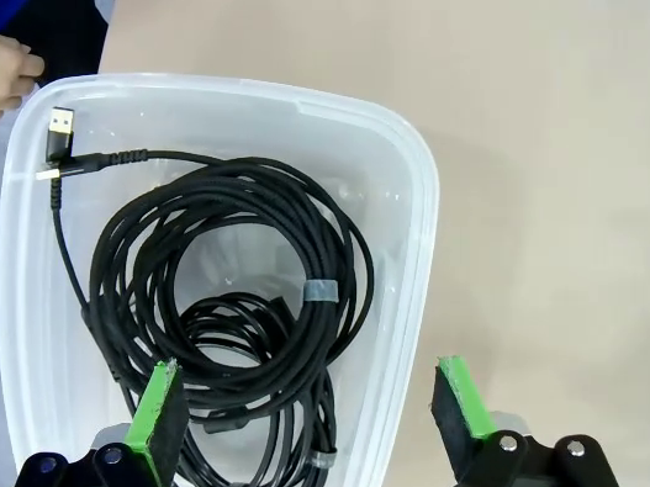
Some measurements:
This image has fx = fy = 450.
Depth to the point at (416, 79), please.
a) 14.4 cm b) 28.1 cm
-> b
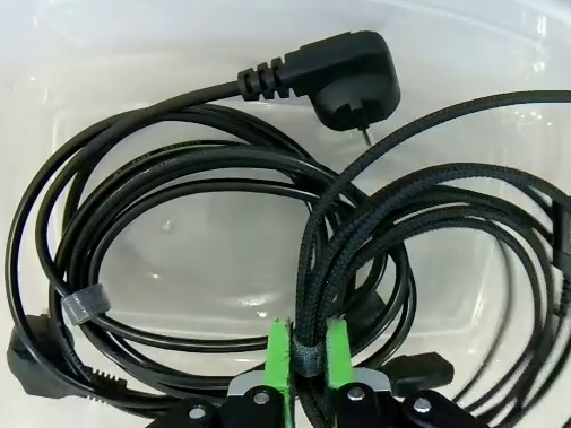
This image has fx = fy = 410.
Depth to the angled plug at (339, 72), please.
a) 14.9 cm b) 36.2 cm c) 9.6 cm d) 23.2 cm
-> a
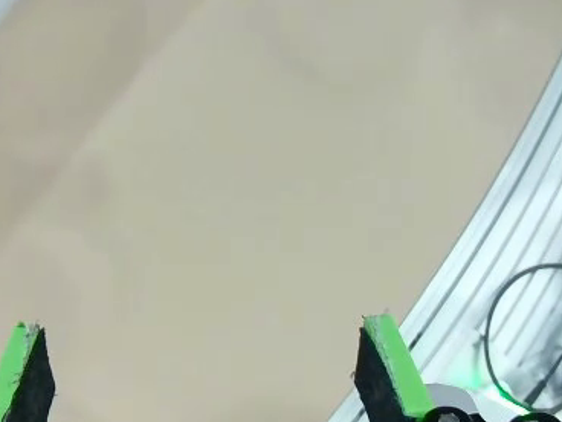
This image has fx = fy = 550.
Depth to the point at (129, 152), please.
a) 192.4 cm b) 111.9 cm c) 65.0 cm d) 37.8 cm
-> d
